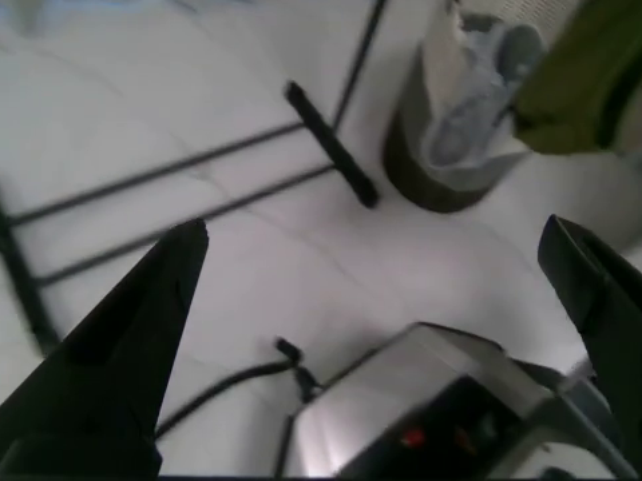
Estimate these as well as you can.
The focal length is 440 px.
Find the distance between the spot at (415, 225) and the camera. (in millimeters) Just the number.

1069

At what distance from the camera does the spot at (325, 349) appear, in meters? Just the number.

0.878

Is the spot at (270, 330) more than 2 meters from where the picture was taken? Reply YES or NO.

NO

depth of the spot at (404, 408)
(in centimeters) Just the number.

61.1

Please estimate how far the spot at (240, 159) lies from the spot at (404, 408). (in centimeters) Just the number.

68.4

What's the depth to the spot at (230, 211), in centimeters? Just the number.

97.1

